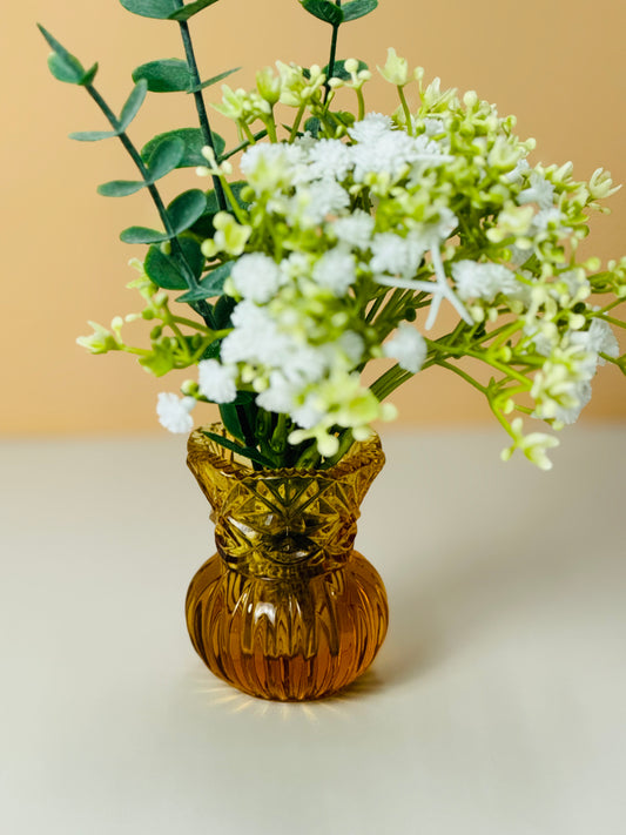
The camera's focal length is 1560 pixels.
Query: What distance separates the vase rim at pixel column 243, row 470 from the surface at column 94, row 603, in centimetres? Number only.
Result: 14.2
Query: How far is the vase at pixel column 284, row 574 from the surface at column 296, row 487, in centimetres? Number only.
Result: 3.5
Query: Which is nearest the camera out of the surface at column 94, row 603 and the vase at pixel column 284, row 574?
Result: vase at pixel column 284, row 574
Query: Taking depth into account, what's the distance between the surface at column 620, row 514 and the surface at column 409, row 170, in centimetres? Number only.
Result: 32.4
